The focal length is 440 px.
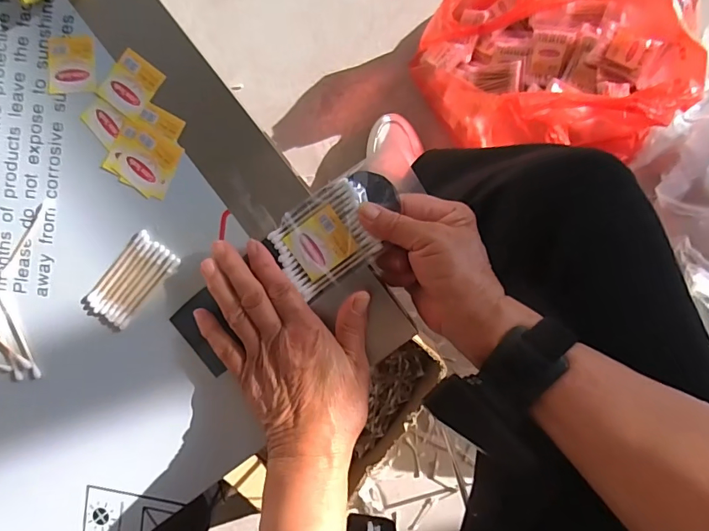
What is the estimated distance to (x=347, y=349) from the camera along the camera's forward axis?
0.307 m

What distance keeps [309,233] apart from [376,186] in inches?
2.34

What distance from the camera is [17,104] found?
0.340 m

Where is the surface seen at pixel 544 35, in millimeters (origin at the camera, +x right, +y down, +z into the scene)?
(274, -335, 663)

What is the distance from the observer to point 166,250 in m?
0.334

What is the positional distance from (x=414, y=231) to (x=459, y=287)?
0.047m

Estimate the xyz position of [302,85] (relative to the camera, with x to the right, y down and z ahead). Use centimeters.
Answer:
(-9.4, -32.1, 78.5)

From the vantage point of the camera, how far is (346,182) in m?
0.321

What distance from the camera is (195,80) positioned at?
331mm

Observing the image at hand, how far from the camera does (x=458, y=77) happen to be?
690 millimetres

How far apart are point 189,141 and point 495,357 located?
268 millimetres

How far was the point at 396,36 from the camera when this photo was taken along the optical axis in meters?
0.769

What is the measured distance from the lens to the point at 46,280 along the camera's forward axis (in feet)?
1.129

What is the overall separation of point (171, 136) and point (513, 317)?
10.91 inches

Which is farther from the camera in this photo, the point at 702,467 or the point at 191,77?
the point at 191,77

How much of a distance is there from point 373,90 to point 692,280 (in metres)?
0.536

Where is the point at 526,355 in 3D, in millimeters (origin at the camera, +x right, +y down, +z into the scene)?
(99, 52, 263)

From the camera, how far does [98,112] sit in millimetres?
337

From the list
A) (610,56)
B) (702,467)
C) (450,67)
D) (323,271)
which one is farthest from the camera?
(450,67)

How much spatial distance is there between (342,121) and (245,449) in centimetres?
59.5

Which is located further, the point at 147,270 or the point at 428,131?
the point at 428,131

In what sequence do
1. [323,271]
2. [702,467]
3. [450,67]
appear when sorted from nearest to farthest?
[702,467] < [323,271] < [450,67]

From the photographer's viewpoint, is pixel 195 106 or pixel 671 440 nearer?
pixel 671 440
